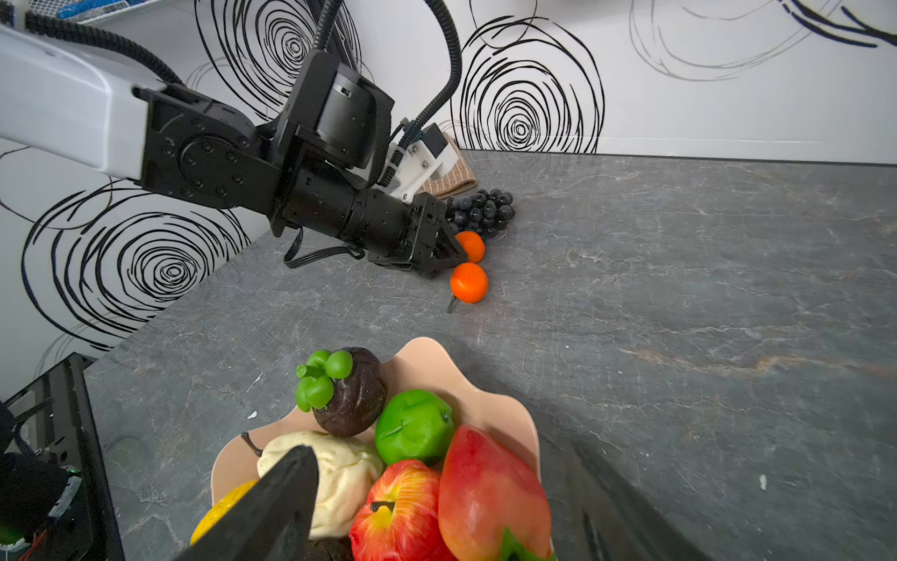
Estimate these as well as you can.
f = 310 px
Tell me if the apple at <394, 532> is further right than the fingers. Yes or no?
No.
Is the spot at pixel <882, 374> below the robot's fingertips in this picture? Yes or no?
No.
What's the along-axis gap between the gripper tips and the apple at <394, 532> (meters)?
About 0.034 m.
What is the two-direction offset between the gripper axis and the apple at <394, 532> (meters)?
0.023 m to the left, then 0.107 m down.
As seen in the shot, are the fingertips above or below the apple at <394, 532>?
Above.
